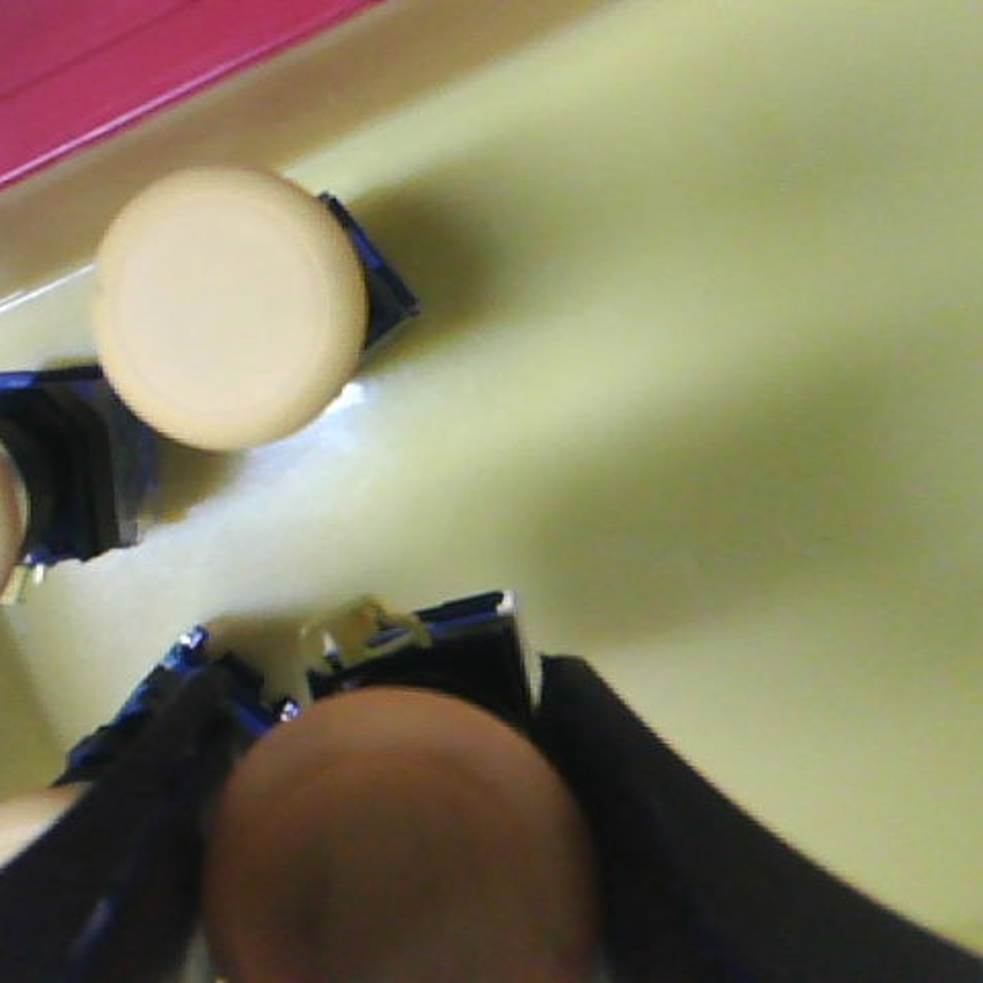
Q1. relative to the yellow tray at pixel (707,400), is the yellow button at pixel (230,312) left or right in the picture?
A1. Left.

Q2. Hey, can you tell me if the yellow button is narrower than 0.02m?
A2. No.

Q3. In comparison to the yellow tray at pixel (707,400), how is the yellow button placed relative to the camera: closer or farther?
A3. Closer.

